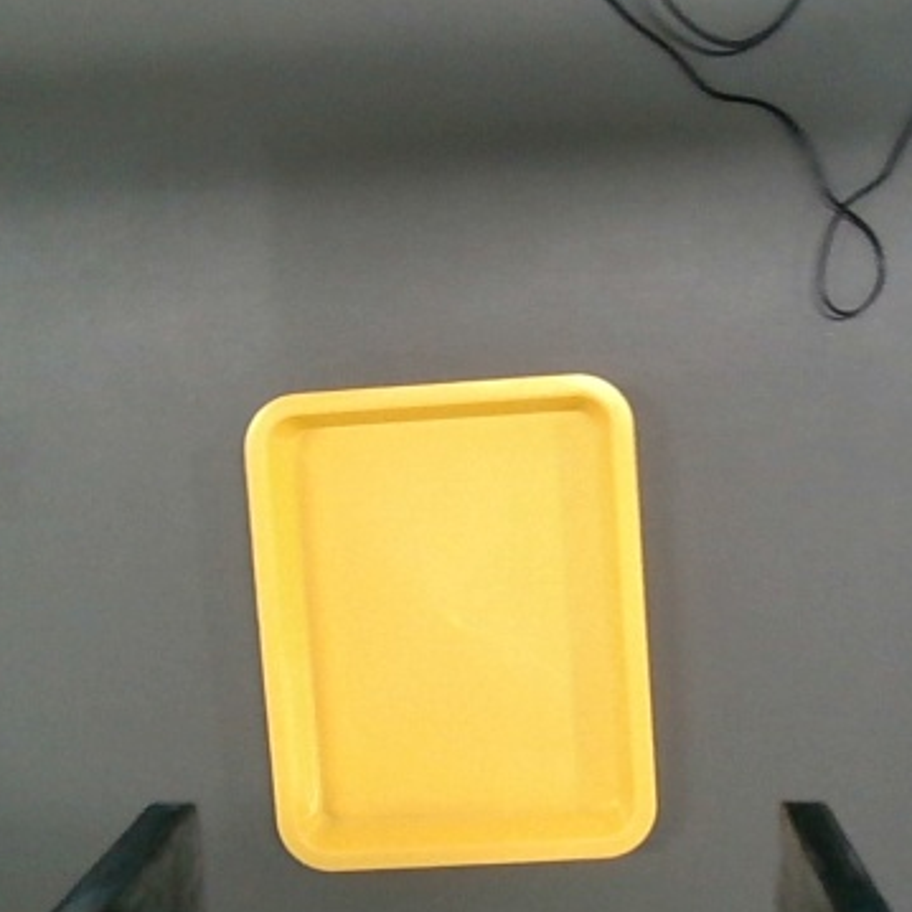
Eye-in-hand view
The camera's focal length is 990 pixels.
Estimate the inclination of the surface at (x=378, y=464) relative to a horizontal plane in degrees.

0°

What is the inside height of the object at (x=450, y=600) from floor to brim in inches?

1.1 inches

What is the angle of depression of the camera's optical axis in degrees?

82°

